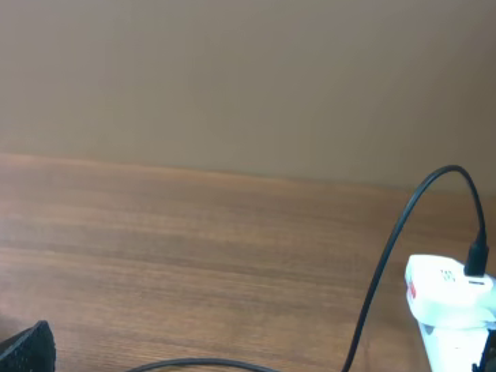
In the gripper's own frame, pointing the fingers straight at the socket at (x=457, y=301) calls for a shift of 14 cm right and 14 cm down.
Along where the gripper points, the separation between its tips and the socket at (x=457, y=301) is 19 cm.
